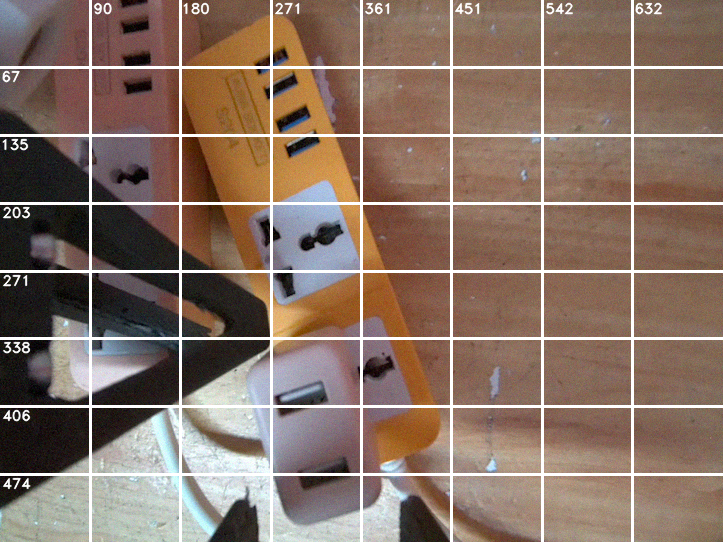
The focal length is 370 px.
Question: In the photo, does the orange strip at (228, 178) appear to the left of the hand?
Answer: Yes

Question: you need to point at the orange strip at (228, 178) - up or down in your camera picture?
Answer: Up

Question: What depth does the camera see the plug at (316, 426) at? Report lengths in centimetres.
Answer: 10.7 cm

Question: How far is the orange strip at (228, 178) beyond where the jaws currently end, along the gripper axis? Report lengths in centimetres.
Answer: 8.1 cm

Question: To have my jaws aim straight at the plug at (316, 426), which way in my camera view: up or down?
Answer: Up

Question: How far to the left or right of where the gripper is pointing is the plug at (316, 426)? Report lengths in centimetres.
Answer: Left 0.4 cm

